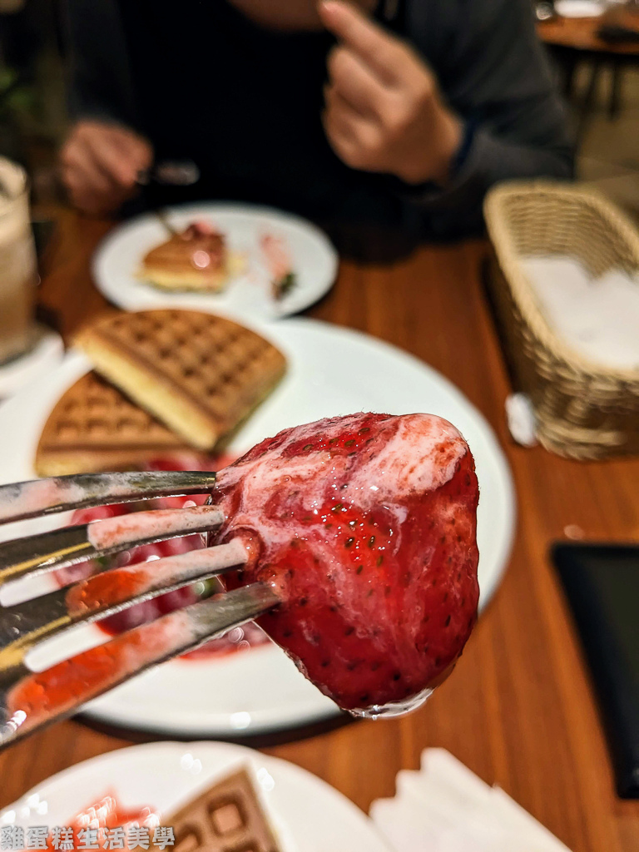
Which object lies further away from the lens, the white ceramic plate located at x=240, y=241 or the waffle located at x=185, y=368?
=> white ceramic plate
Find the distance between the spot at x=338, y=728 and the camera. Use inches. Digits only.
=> 10.6
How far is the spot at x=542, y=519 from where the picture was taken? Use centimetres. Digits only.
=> 33.2
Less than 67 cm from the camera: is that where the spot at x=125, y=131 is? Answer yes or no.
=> yes
